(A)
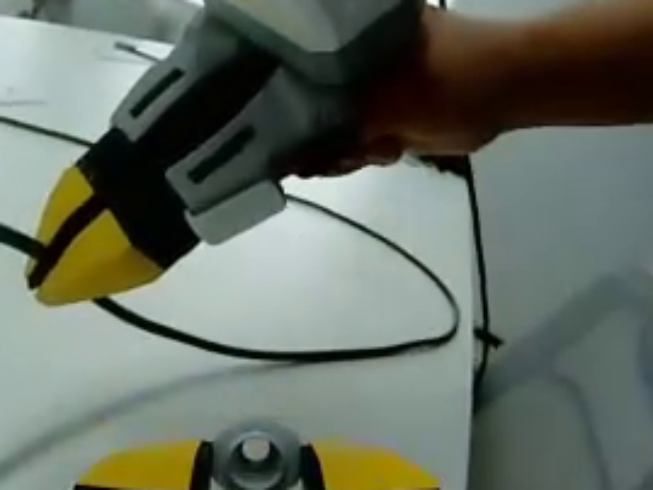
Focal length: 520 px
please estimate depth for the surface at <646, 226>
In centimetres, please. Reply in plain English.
Close to 210.3cm.
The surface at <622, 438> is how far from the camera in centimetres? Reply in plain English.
The depth is 28.2cm.
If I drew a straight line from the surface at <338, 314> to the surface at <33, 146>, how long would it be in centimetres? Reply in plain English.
Around 32.8cm, point to point.
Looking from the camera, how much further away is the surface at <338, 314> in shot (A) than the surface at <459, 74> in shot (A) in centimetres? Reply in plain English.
Depth difference is 24.4cm.
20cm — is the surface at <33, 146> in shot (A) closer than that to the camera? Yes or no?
No.
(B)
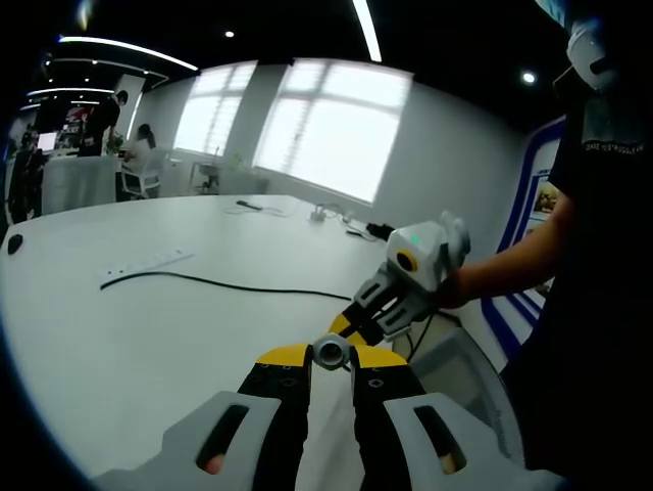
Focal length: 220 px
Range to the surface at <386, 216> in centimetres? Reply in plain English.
I'd say 225.9cm.
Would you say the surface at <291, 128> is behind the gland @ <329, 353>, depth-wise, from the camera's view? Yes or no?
Yes.
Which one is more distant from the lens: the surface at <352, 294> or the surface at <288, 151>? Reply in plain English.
I'd go with the surface at <288, 151>.
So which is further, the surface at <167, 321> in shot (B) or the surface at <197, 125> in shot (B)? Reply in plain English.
The surface at <197, 125> in shot (B), by depth.
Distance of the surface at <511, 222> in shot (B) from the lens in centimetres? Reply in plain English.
About 156.2cm from the camera.
